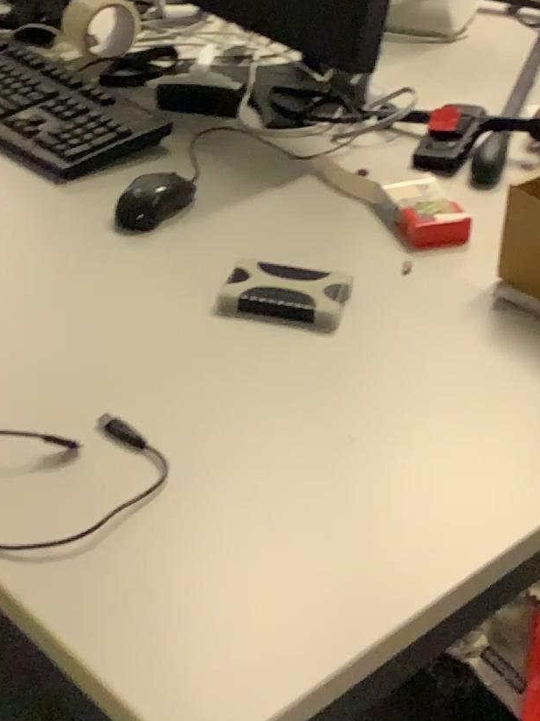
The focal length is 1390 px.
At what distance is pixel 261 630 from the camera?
1.00 metres

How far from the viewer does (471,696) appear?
6.14ft

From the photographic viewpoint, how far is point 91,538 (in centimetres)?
107

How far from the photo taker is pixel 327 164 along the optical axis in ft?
5.36

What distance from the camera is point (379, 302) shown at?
54.1 inches

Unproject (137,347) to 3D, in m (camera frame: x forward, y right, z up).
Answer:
(1.29, -0.12, 0.01)

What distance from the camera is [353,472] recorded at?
1.15 m

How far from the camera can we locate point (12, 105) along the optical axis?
1695 mm

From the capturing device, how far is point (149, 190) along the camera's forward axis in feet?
5.06

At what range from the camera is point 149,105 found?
68.3 inches

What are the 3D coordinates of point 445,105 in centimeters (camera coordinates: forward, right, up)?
(174, 22, 32)
